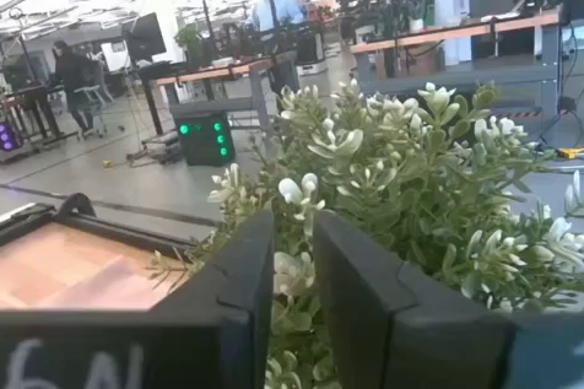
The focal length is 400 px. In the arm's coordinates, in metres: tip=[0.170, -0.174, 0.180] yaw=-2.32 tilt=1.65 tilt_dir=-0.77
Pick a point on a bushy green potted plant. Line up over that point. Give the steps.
Bushy green potted plant: at (454, 184)
Where the gripper would land: (307, 285)
Gap right in the picture ≈ 0.065 m
Gap up in the picture ≈ 0.050 m
Picture right, in the arm's axes = (cos(yaw), sin(yaw)) = (cos(-2.32), sin(-2.32)) = (-0.681, -0.732)
Picture up, in the arm's axes = (-sin(yaw), cos(yaw)) = (0.732, -0.681)
Move = gap right * picture right + gap up * picture up = 0.065 * (-0.681, -0.732) + 0.050 * (0.732, -0.681) = (-0.008, -0.082) m
Goal = tip + move = (0.170, -0.174) + (-0.008, -0.082) = (0.162, -0.256) m
Distance to move = sqrt((-0.008)^2 + (-0.082)^2) = 0.082 m
Lined up before the move (within 0.02 m)? 0.082 >= 0.02, so no
